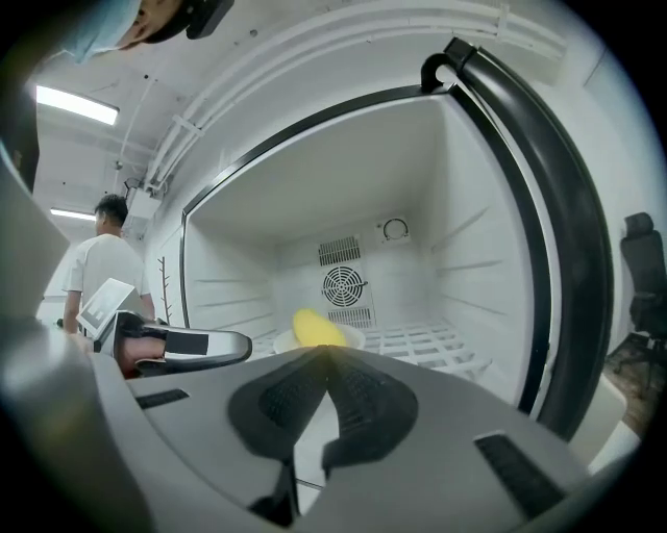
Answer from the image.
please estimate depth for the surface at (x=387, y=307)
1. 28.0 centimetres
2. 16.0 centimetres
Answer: 1
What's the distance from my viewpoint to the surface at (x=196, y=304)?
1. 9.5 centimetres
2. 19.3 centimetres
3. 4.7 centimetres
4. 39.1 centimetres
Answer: 2
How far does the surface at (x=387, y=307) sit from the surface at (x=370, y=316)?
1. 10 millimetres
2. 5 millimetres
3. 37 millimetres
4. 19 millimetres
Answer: 3
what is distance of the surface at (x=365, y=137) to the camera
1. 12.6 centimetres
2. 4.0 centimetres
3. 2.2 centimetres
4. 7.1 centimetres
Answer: 1
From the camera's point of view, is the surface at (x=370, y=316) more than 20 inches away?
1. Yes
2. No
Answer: 2
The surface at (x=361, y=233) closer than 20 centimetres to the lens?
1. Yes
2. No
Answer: 2
